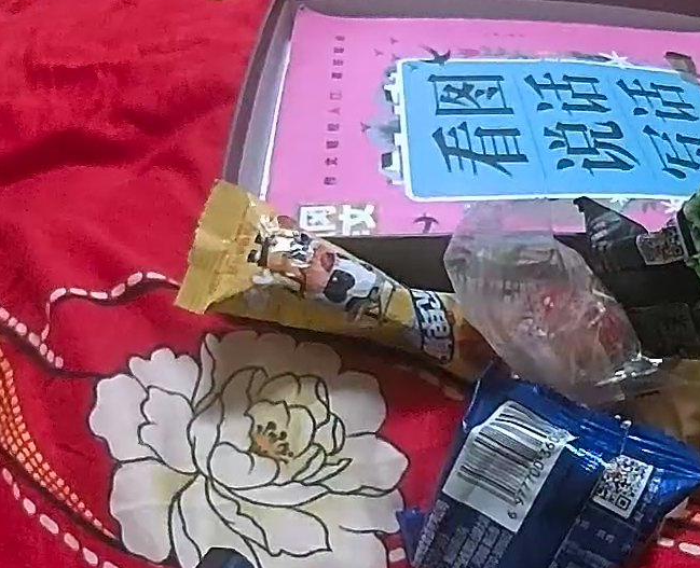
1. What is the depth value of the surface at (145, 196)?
About 28.1 centimeters.
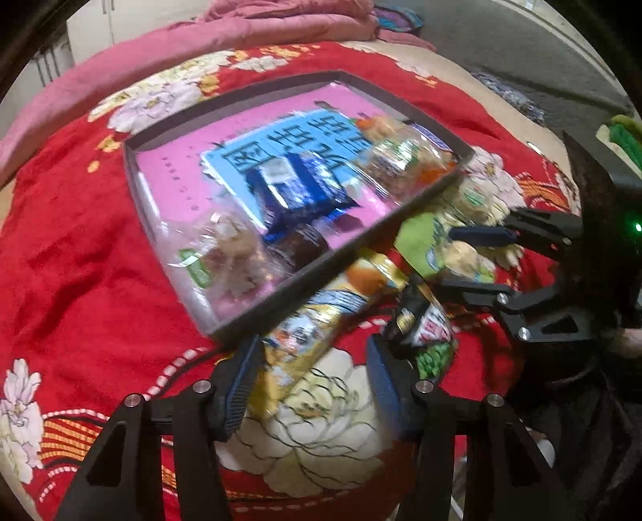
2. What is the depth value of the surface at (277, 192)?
About 15.1 centimeters.
